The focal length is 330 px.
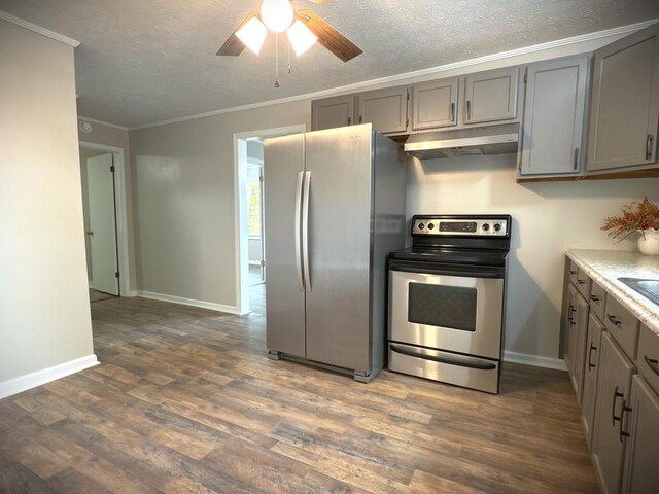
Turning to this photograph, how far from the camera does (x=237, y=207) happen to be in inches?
159

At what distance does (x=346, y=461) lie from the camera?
5.37 ft

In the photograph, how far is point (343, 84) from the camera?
3154 mm

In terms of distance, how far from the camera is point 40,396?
2221 millimetres

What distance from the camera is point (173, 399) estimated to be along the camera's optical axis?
220 cm

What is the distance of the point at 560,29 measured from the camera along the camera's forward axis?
87.4 inches

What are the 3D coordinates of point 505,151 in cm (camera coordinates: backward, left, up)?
(-257, -135, 73)

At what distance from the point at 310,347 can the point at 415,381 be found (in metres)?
0.82

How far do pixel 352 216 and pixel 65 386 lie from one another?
2363 mm

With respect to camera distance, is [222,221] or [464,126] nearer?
[464,126]

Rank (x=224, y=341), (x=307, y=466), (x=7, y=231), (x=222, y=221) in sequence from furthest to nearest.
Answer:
1. (x=222, y=221)
2. (x=224, y=341)
3. (x=7, y=231)
4. (x=307, y=466)

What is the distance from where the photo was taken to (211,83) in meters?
3.16

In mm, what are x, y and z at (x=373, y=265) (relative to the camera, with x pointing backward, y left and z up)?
(-2369, -311, -128)

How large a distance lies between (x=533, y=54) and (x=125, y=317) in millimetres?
4816

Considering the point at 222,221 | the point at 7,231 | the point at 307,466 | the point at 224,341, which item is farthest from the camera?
the point at 222,221

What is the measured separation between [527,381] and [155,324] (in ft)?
11.9

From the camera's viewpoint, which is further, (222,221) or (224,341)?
(222,221)

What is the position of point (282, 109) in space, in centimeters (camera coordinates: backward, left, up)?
(-362, 51, 150)

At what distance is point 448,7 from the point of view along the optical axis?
6.49ft

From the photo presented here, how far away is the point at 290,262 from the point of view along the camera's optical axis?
8.62 ft

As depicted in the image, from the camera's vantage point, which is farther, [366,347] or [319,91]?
[319,91]

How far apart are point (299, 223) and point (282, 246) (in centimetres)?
27

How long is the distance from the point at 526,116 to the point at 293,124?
2.19m
